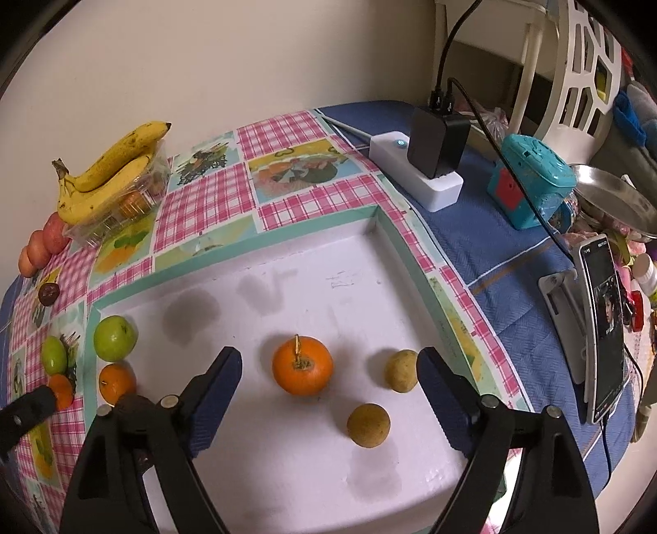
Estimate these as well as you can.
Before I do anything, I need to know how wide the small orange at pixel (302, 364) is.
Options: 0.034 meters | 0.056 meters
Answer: 0.034 meters
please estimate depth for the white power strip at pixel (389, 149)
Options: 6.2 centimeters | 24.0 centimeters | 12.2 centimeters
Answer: 24.0 centimeters
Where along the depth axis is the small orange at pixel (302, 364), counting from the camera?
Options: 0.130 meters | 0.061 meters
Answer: 0.130 meters
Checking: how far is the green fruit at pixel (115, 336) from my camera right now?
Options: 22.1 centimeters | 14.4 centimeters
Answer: 14.4 centimeters
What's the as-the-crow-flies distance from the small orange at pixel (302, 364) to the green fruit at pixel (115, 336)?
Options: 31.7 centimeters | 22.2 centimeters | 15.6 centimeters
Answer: 15.6 centimeters
